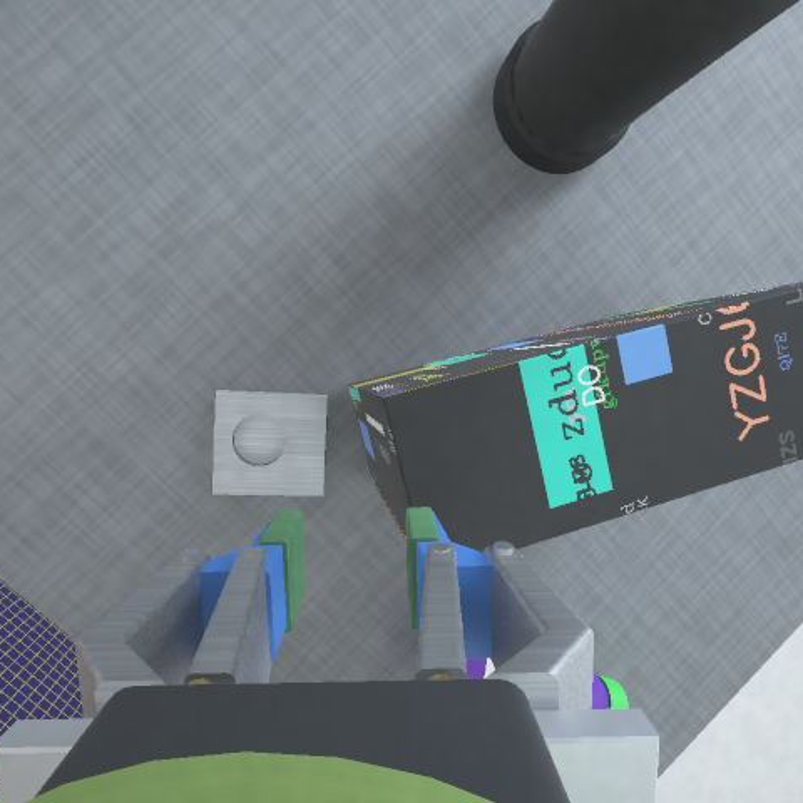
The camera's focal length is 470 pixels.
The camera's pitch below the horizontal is 78 degrees.
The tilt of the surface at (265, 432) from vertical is 90 degrees.
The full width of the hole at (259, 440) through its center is 0.032 meters.
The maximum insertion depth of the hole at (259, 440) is 0.006 meters.
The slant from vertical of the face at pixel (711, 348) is 90 degrees.
